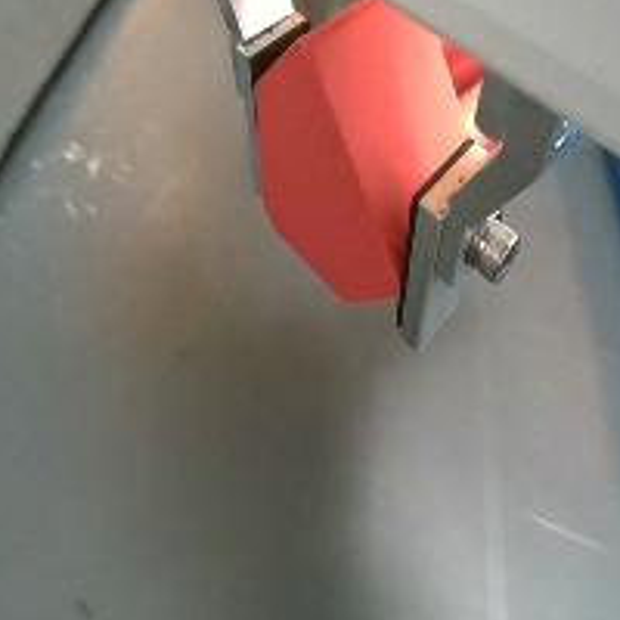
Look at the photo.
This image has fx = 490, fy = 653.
### Estimate, in the real 3D scene, the distance from the spot at (119, 283) to the spot at (537, 506). Roughly is fine. Don't use digits.
twenty centimetres

### Can you tell how far the spot at (7, 429) is from the camera? Roughly is fine. Don't use digits.
nineteen centimetres

### How far does the spot at (119, 283) lie from the point of view of this shot? Roughly is fine. Don't use digits.
twenty-three centimetres

